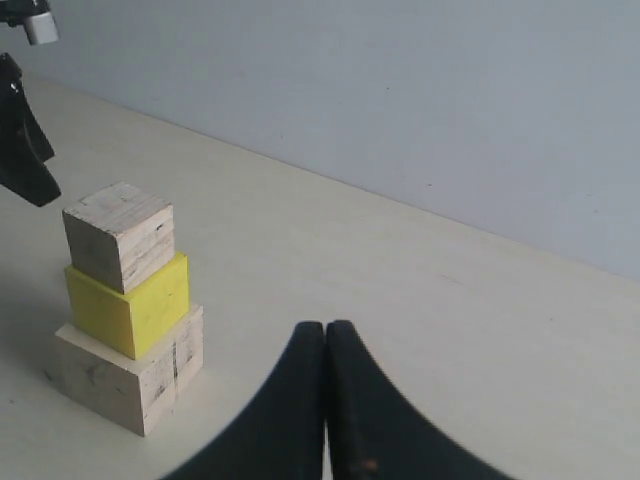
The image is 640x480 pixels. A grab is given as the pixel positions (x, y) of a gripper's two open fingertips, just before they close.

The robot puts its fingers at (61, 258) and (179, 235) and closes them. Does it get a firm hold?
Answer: Yes

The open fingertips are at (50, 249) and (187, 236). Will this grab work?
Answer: Yes

